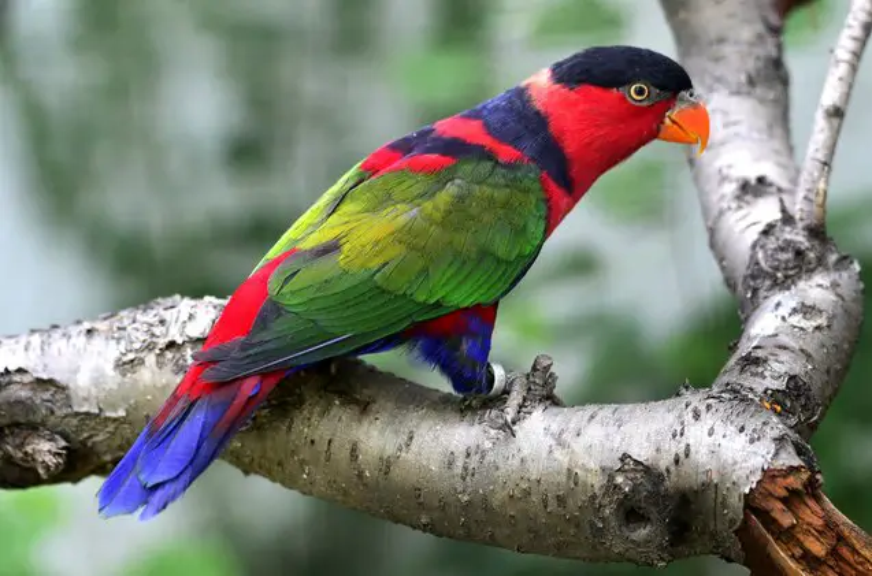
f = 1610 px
Under 50 inches from the camera, the bird located at (414, 251)? Answer yes or no. Answer: Yes
Which has more distance from the camera: point (537, 201) or point (508, 450)? Answer: Point (537, 201)
How far does the camera sit from point (471, 212)? Answer: 24.3 inches
Range to point (839, 434)? Answer: 28.7 inches
What distance separates the bird located at (414, 251) from point (508, 450)? Answer: 4.0 inches
